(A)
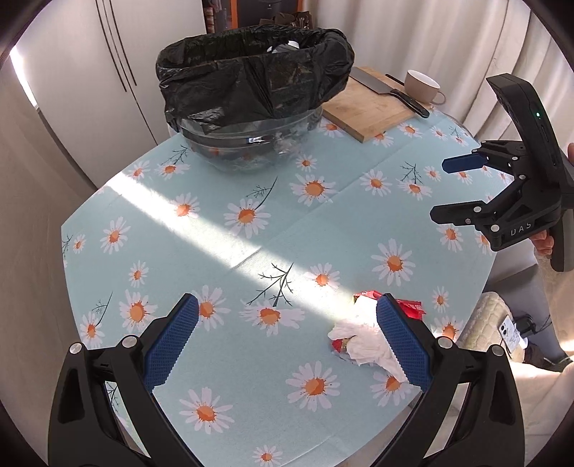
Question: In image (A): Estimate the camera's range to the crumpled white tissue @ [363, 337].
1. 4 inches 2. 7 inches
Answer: 2

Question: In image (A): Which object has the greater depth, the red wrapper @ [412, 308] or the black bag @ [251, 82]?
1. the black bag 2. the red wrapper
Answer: 2

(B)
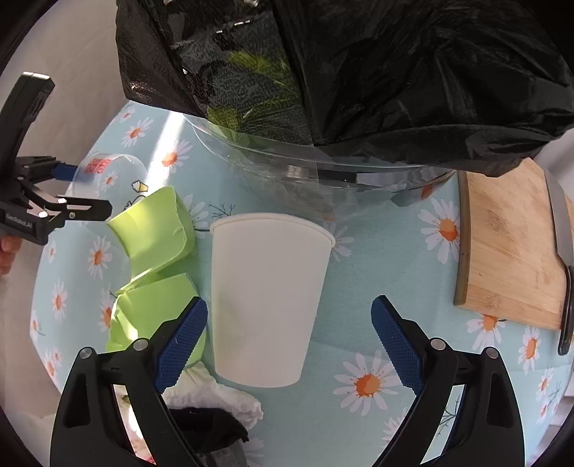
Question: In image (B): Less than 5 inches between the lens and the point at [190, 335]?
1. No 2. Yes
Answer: 2

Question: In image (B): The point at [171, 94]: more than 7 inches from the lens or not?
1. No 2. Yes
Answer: 1

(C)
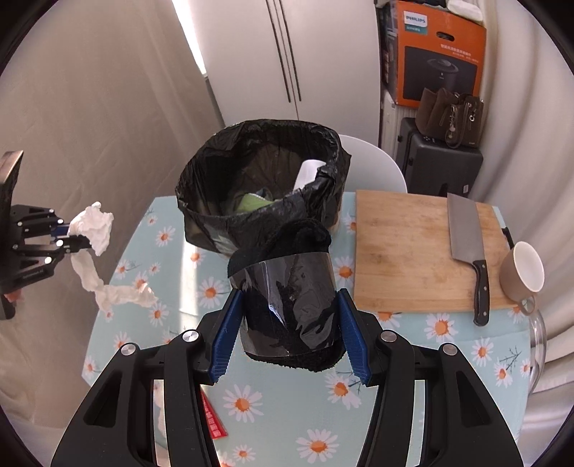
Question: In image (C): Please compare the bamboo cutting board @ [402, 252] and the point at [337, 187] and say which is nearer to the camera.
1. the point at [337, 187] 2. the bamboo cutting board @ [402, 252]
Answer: 1

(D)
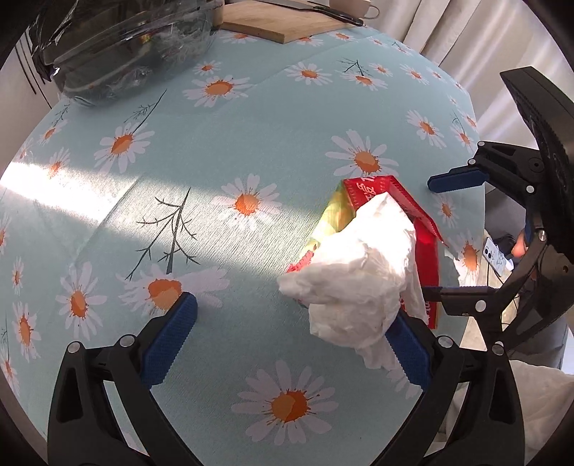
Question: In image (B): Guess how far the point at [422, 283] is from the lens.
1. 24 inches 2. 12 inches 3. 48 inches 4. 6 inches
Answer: 4

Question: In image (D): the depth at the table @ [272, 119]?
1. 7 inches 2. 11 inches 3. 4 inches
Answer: 1

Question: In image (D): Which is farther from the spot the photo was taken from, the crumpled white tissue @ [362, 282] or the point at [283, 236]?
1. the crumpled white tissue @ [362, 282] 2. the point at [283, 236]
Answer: 2

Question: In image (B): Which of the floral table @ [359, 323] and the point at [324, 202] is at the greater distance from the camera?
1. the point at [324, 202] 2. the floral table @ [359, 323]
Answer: 2

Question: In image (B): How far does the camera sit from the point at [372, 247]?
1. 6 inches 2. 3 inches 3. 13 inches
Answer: 1

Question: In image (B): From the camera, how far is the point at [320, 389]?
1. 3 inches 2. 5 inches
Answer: 2

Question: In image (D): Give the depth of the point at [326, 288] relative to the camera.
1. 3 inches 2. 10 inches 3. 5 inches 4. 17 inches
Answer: 1

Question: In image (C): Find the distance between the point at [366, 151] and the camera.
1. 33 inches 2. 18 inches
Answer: 2

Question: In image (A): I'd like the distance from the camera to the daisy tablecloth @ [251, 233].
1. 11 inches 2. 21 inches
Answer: 1

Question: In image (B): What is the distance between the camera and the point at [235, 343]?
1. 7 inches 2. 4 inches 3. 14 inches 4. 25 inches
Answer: 2

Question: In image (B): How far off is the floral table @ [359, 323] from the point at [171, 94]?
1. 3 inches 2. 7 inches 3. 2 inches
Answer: 2

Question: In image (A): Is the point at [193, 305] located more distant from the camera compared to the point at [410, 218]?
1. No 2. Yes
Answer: 1

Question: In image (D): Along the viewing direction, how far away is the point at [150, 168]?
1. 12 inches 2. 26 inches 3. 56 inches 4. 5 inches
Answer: 4

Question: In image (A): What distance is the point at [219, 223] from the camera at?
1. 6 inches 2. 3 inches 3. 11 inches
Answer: 3

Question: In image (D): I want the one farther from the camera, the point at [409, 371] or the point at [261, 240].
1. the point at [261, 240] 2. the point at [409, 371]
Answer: 1

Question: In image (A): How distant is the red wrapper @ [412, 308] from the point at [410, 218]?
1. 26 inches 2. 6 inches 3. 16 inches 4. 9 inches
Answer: 2

